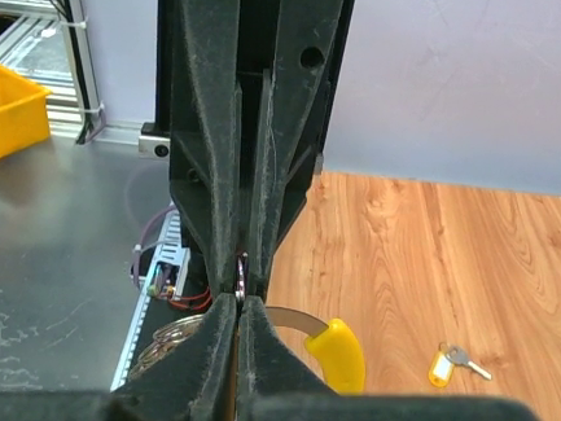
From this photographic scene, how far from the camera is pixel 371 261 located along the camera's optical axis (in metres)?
0.676

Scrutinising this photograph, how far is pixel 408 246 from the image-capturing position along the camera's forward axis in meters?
0.702

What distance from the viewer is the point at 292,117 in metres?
0.163

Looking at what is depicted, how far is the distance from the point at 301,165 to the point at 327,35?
0.042 metres

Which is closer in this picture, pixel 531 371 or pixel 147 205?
pixel 531 371

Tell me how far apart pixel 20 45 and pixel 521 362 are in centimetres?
105.6

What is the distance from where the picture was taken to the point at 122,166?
77.0 centimetres

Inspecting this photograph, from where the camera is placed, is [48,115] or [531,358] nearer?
[531,358]

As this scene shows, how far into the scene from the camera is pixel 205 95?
6.32 inches

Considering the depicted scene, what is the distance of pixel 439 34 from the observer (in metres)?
0.725

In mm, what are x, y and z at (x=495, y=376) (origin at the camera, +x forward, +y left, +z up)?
(561, -241, -186)

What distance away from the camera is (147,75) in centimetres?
79.0

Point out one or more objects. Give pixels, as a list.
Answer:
- yellow-headed key (338, 355)

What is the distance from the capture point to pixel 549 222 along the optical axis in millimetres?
771

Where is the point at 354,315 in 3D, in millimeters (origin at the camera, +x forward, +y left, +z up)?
(606, -89, -127)

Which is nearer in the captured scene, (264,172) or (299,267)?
(264,172)

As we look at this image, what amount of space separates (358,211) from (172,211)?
26.8cm

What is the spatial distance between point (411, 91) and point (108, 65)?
0.466 meters
